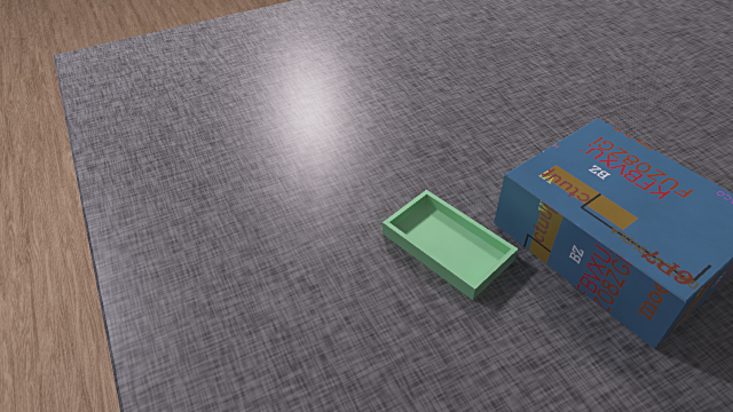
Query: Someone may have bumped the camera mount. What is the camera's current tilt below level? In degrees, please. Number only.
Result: 46
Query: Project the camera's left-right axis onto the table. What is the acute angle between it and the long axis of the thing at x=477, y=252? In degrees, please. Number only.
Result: 45
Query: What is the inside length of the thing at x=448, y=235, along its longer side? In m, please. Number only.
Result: 0.069
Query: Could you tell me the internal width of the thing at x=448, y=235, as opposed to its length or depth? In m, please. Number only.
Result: 0.037
